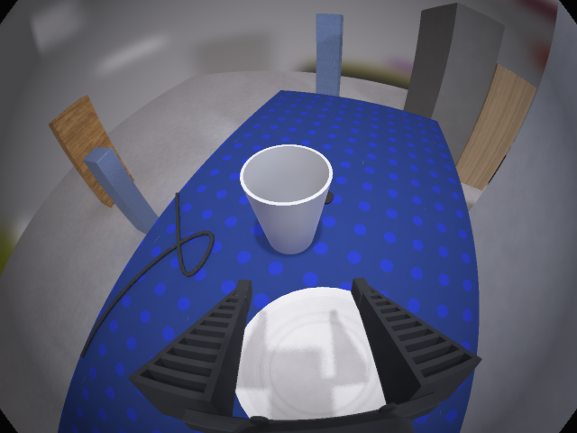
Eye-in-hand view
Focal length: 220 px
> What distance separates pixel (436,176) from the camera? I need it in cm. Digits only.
34.6
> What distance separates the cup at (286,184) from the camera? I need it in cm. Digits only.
26.0
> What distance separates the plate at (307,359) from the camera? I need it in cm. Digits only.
18.5
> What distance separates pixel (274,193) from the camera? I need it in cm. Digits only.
26.4
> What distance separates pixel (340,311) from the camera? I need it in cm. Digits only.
20.9
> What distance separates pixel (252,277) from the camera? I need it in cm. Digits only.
25.0
